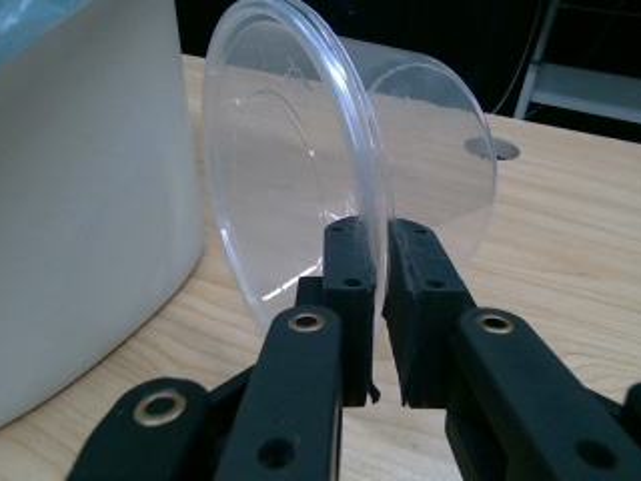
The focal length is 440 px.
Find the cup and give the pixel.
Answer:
(347,171)

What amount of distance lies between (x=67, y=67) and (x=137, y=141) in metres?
0.04

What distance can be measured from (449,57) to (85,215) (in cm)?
202.6

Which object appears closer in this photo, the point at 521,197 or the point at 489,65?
the point at 521,197

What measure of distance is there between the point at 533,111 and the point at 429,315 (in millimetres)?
1884

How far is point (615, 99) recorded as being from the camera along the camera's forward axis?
1.49 meters

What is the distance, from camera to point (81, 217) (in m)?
0.17

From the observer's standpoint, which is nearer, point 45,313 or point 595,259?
point 45,313

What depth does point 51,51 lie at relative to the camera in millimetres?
132

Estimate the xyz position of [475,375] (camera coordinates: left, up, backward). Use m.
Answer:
(-0.023, -0.020, -0.064)

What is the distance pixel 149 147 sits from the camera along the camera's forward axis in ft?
0.62

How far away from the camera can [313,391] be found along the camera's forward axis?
2.28 inches

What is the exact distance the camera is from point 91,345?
0.637ft

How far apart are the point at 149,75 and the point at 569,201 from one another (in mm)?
296

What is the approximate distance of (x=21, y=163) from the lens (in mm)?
139

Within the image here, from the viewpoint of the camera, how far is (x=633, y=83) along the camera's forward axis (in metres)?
1.45

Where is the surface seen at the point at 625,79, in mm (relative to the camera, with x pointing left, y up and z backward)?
(-1060, 560, -1453)

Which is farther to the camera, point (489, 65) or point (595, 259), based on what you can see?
point (489, 65)
